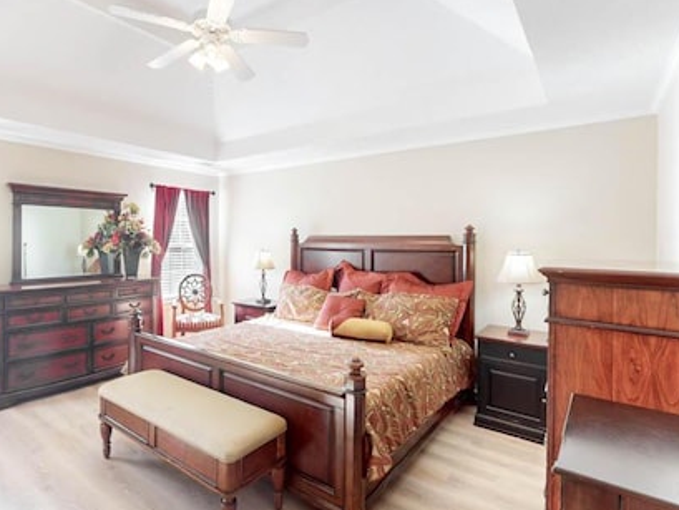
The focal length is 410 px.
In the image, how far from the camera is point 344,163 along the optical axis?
481cm

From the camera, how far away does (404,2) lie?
293cm

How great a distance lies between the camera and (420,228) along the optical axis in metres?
4.32

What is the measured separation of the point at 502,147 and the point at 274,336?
2699 millimetres

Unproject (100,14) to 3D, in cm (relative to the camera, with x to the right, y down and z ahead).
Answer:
(-187, -187, 293)

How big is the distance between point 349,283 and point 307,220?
46.1 inches

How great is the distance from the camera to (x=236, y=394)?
8.50ft

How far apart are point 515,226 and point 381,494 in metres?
2.54

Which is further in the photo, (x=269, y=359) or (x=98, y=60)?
(x=98, y=60)

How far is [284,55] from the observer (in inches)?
143

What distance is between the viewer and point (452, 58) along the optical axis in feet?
11.0

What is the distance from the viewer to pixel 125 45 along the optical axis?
3332 mm

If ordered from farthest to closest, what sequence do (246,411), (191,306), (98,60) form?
(191,306) → (98,60) → (246,411)

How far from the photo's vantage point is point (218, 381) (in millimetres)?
2675

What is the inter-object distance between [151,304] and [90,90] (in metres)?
2.30

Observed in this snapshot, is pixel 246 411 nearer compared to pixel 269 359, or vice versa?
pixel 246 411

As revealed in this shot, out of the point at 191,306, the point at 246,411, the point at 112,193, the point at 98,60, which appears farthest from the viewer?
the point at 191,306

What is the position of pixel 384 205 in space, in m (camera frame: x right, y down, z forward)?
(0.46, -0.56, 4.53)

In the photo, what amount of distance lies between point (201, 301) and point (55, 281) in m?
1.84

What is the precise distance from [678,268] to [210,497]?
2584 mm

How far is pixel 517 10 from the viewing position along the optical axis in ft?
6.24

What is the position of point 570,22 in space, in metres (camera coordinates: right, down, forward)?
(1.07, -1.10, 2.00)
